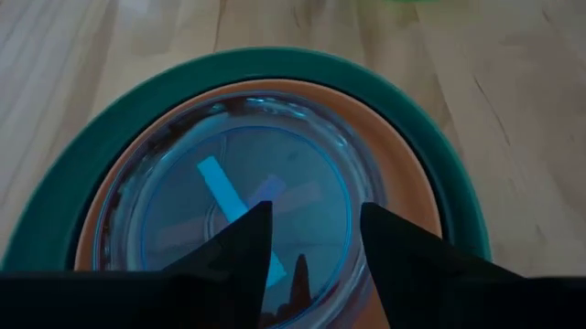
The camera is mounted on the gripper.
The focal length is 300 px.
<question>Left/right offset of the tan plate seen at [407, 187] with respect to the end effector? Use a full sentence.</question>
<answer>I need to move sideways to line up with the tan plate, and the move is 4.7 centimeters to the right.</answer>
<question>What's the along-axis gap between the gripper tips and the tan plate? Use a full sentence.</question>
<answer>The along-axis distance from the fingertips to the tan plate works out to 4.1 centimeters.</answer>
